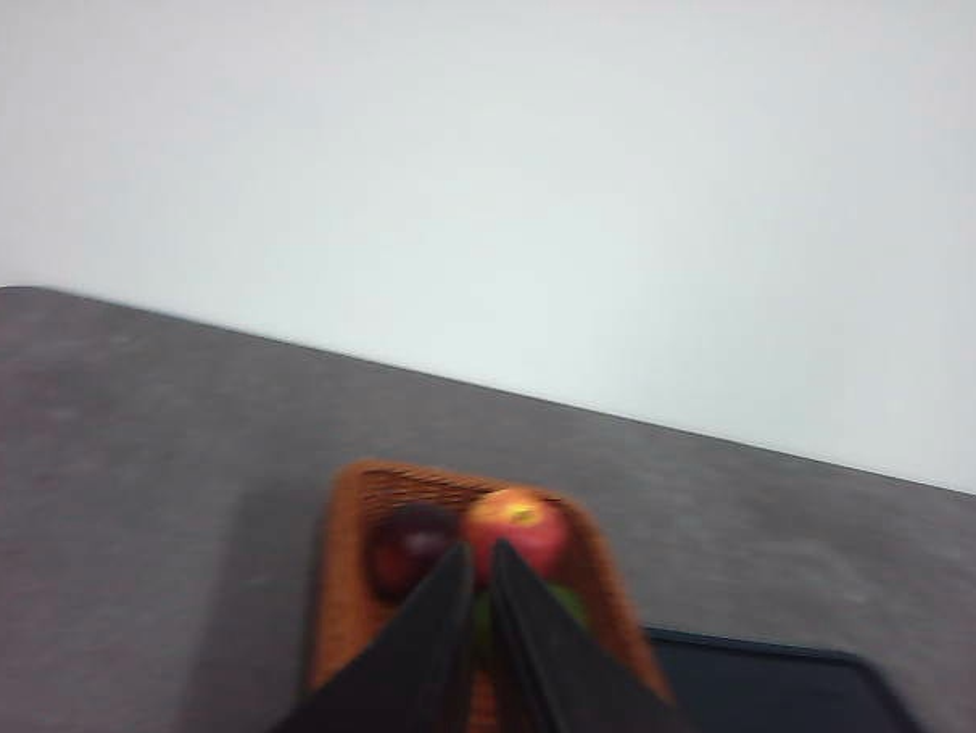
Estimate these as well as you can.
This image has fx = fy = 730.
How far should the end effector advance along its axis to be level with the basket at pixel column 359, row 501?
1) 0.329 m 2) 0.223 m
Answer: 1
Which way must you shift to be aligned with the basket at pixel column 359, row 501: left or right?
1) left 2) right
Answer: 1
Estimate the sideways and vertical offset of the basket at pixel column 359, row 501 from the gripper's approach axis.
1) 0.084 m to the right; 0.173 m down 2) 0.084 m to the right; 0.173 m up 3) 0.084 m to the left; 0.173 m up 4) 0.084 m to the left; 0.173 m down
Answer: 4
